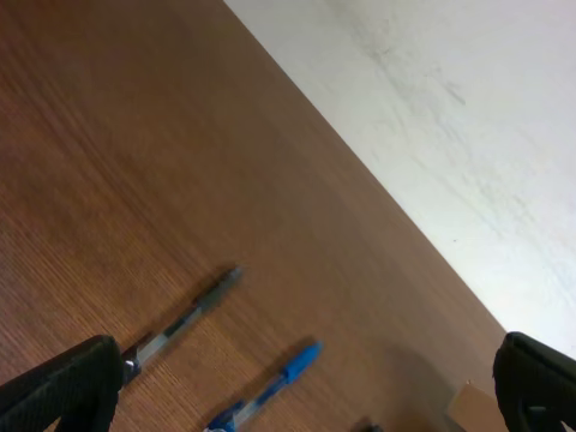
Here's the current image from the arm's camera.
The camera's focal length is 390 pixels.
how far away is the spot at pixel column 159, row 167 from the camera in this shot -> 13 in
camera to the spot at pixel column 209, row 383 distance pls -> 10 in
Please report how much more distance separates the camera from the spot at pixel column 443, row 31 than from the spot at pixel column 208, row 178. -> 6 in
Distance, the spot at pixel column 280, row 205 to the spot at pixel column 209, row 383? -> 8 in
